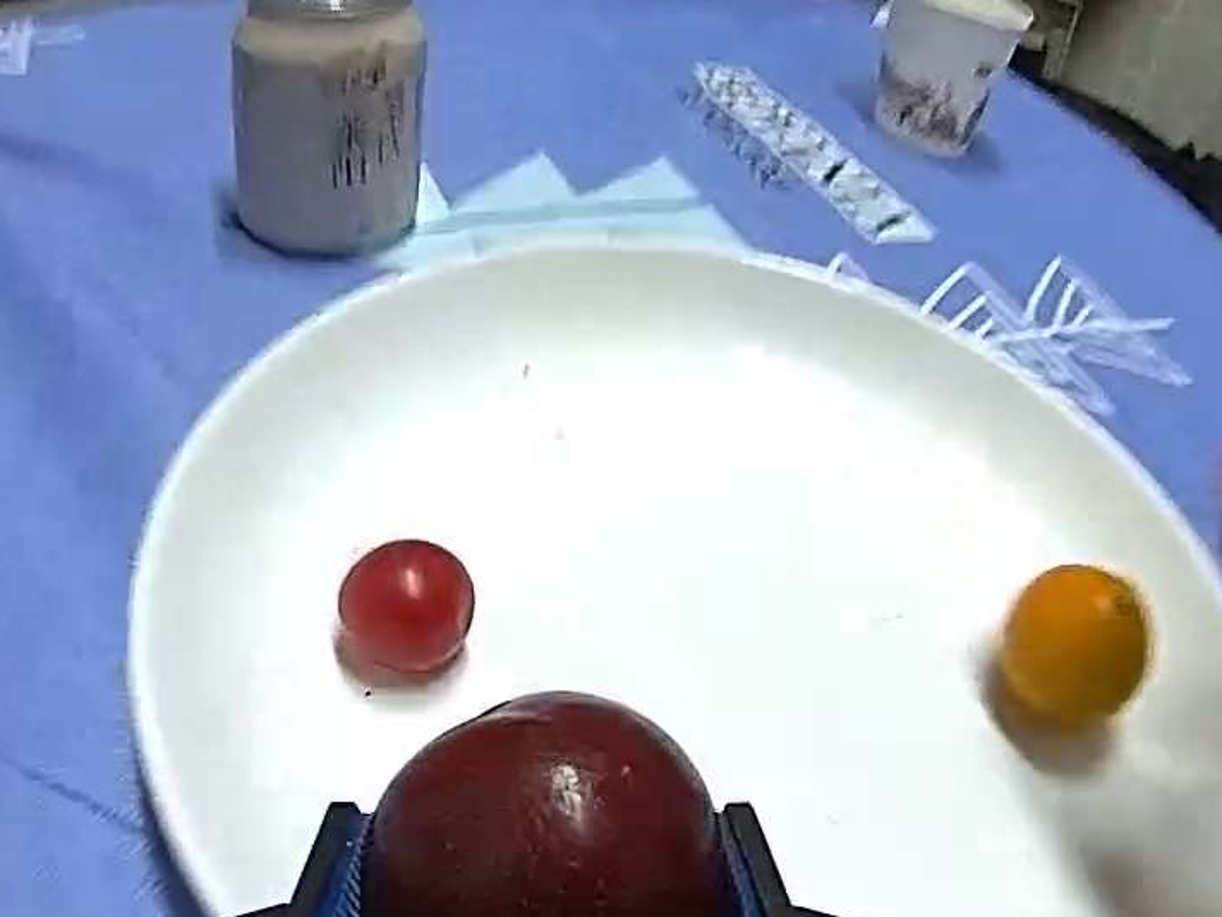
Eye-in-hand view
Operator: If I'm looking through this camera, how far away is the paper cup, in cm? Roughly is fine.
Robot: The paper cup appears at a camera distance of 42cm.
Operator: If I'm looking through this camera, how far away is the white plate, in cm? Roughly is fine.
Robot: The white plate appears at a camera distance of 27cm.
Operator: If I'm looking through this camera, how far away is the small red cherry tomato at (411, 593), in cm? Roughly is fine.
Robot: The small red cherry tomato at (411, 593) appears at a camera distance of 21cm.
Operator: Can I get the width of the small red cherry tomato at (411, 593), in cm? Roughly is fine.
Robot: The width of the small red cherry tomato at (411, 593) is 3cm.
